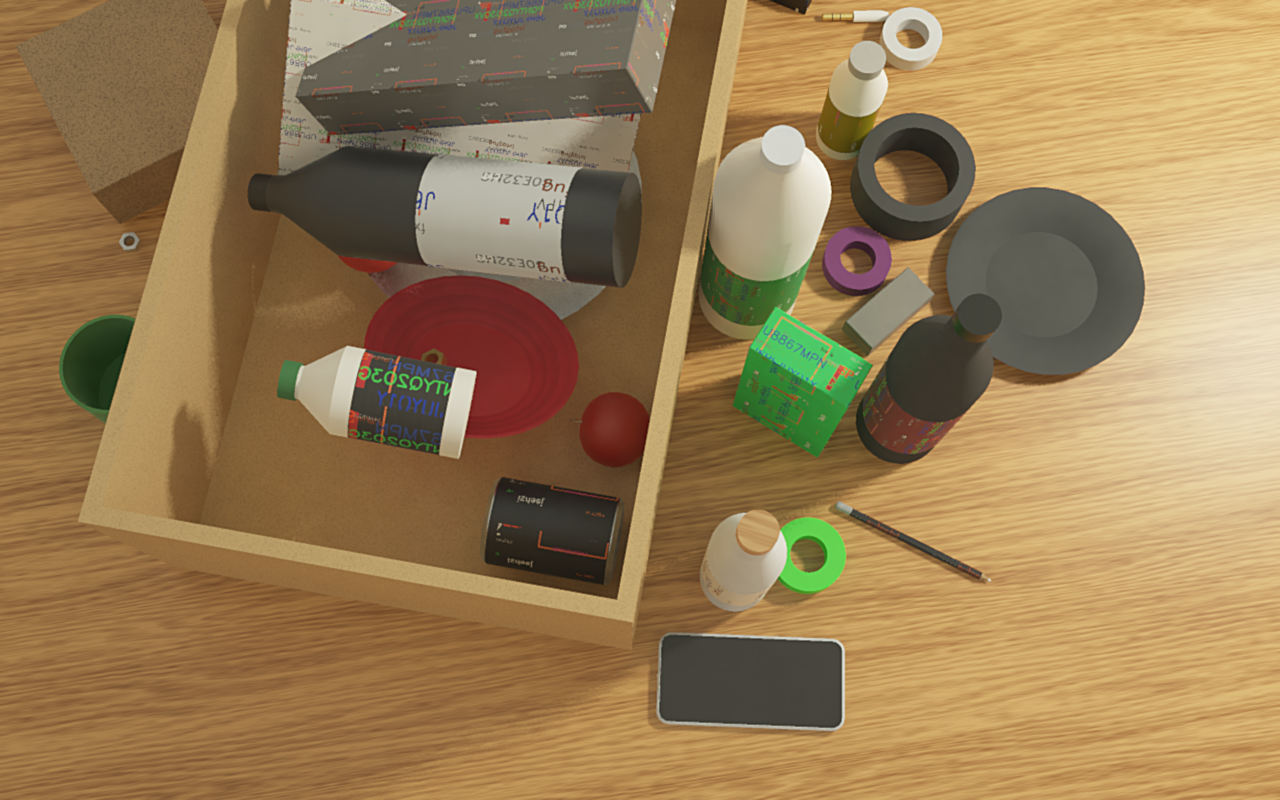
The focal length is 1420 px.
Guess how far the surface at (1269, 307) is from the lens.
1.29m
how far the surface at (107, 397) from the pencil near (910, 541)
0.72m
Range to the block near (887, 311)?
1.26m
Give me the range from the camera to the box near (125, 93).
1.26m
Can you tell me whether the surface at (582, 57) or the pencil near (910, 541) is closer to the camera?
the surface at (582, 57)
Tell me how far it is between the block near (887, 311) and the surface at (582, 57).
0.40m
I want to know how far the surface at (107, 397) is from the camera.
1.25m
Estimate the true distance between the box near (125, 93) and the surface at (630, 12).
0.51m
